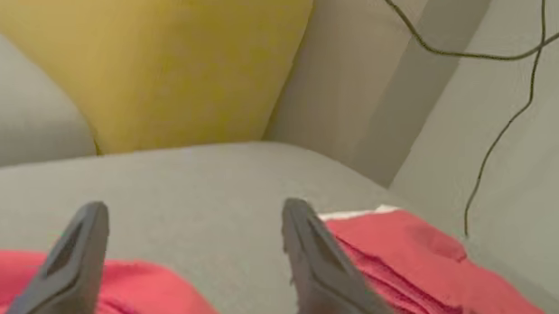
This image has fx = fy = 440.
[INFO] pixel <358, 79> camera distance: 71.6 cm
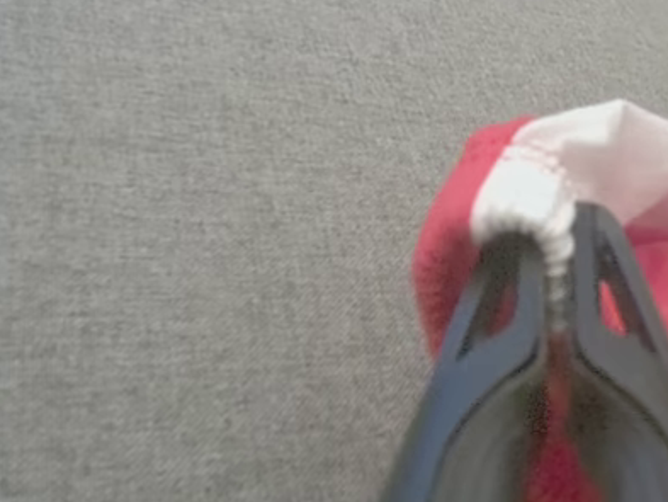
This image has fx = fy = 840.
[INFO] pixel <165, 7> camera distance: 20.6 cm
